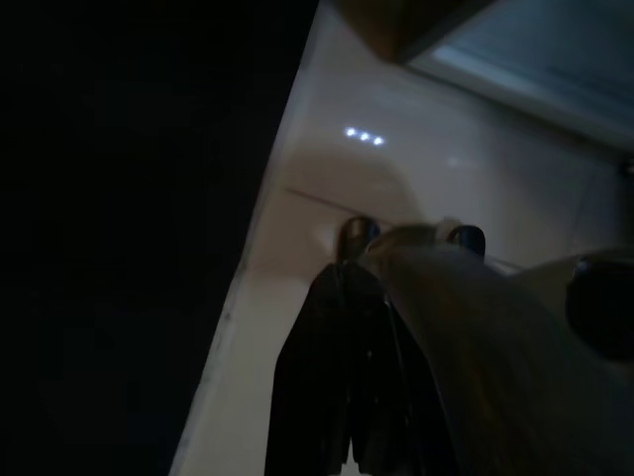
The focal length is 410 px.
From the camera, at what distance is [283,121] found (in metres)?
0.56

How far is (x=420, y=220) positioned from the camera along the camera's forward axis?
0.62m

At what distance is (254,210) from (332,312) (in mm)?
490

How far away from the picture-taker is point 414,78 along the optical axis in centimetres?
58.3

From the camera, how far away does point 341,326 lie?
79 millimetres

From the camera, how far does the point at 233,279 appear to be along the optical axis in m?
0.56

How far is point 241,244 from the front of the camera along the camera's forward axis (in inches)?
21.87

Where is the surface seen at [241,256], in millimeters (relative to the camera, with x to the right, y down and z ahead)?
(-110, 27, 558)

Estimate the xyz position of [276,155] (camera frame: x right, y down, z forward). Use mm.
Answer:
(-61, -113, 561)

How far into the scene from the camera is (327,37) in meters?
0.55

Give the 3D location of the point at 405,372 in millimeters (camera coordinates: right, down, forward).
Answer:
(15, 24, 72)

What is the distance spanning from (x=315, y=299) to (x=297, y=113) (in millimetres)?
505

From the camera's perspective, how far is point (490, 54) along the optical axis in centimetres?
47.4

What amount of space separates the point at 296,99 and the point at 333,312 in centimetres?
52.0

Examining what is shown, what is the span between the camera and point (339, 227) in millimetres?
600
